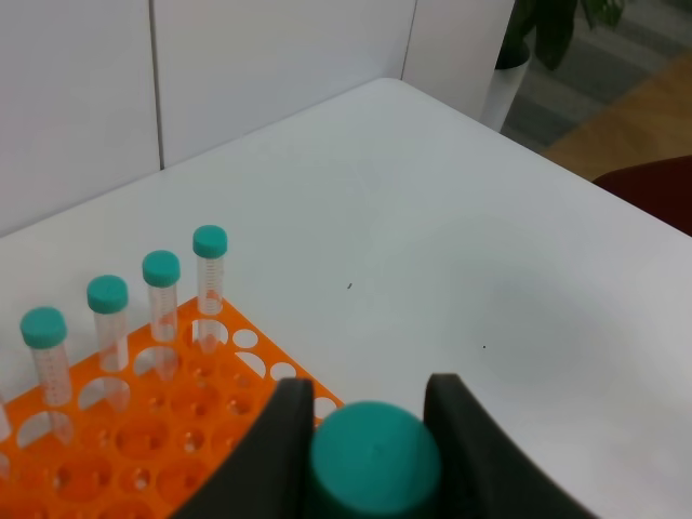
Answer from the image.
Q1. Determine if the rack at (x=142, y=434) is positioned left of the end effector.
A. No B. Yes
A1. B.

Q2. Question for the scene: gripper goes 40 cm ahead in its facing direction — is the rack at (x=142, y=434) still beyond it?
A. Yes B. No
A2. B.

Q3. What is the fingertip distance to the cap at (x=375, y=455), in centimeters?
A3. 2.1 cm.

